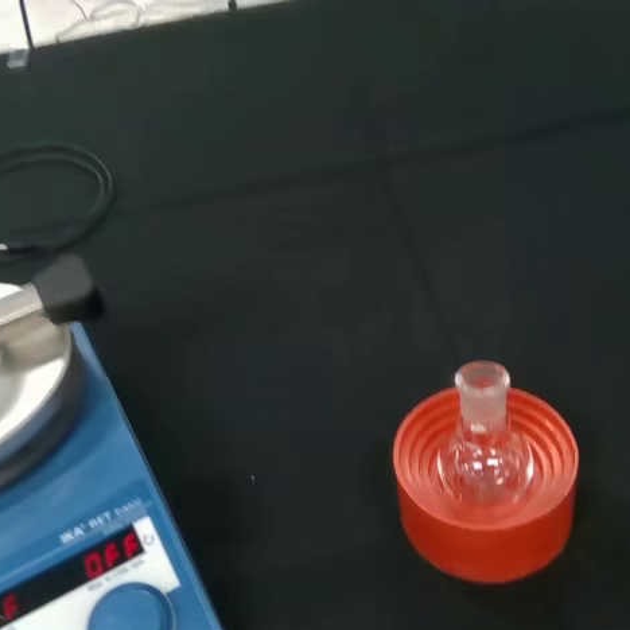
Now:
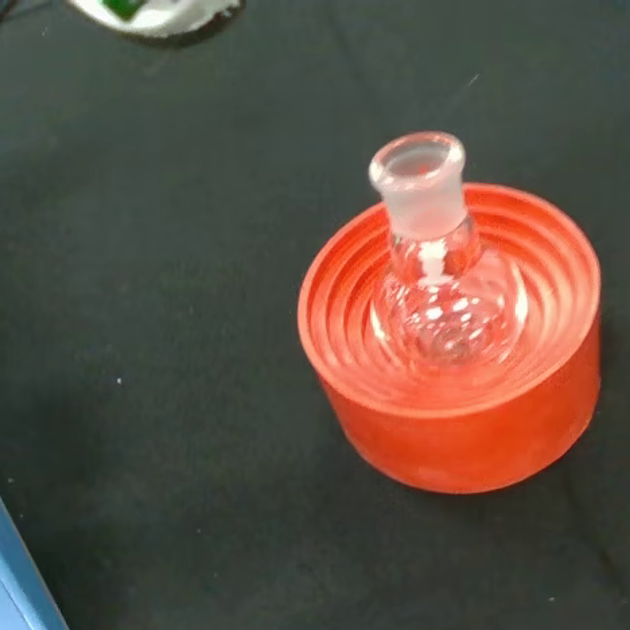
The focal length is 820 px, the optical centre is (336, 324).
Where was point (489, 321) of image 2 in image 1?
[509, 475]
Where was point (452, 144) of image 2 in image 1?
[504, 373]
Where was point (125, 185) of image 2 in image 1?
[263, 337]
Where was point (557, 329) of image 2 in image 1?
[550, 487]
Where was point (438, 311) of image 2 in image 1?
[479, 464]
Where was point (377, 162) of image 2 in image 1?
[460, 374]
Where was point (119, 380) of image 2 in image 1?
[252, 477]
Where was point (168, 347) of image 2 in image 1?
[290, 457]
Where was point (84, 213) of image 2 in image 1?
[233, 352]
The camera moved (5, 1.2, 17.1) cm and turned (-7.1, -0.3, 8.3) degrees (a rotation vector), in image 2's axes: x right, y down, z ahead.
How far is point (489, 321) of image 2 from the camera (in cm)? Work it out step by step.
Match in image 1: (509, 475)
Lens distortion: small
Without the rotation = (509, 475) rotated by (7.1, 0.3, -8.3) degrees = (524, 346)
Shift in x = 524 − 489 = 35 px
Pixels from centre = 524 − 336 = 188 px
Depth = (focal length × move right − pixels from centre × move ahead) / shift = (820 × 5 − 188 × 17.1) / 35 = (4100 − 3214.8) / 35 = 885.2 / 35 = 25.3 cm
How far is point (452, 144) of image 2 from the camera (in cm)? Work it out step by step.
Match in image 1: (504, 373)
Lens distortion: small
Without the rotation = (504, 373) rotated by (7.1, 0.3, -8.3) degrees = (507, 246)
Shift in y = 246 − 144 = 102 px
Pixels from centre = 246 − 324 = -78 px
Depth = (focal length × move down − pixels from centre × move ahead) / shift = (820 × 1.2 − (-78) × 17.1) / 102 = (984 − (-1333.8)) / 102 = 2317.8 / 102 = 22.7 cm
